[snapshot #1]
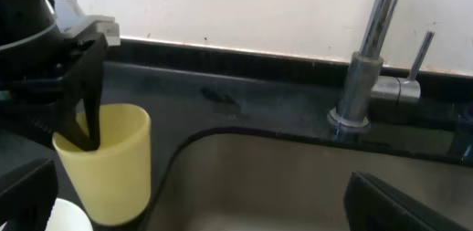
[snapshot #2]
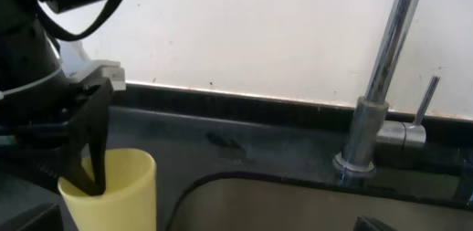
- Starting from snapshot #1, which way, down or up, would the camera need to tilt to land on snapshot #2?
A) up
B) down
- A
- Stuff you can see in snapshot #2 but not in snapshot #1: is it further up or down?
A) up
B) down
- A
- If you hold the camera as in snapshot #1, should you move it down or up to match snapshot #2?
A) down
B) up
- B
